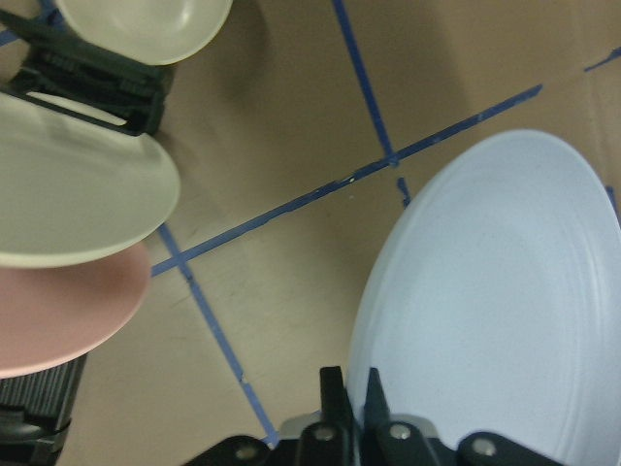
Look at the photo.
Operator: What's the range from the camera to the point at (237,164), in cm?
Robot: 45.2 centimetres
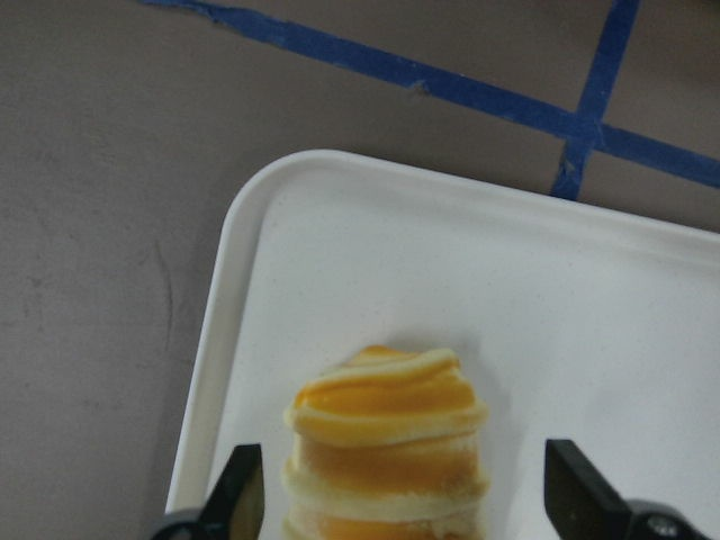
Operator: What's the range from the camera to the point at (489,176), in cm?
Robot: 18.8 centimetres
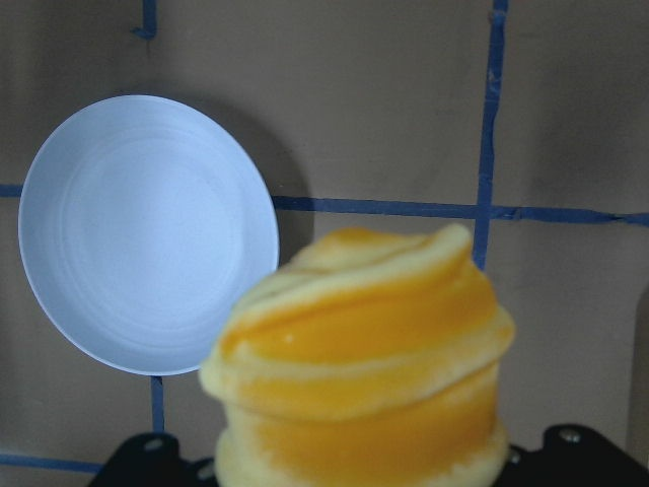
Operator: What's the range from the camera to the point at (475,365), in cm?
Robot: 18.2 centimetres
